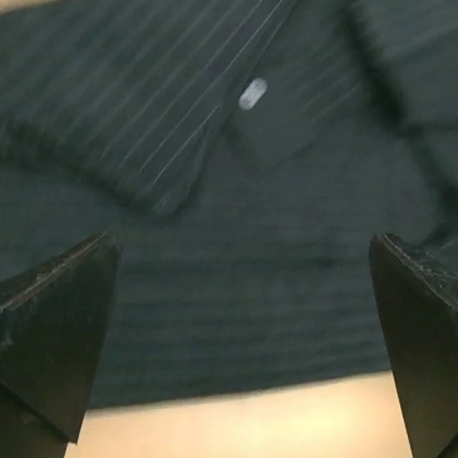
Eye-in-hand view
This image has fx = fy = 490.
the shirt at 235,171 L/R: Left.
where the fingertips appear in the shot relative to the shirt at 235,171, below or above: Below.
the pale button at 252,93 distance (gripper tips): 8 in.
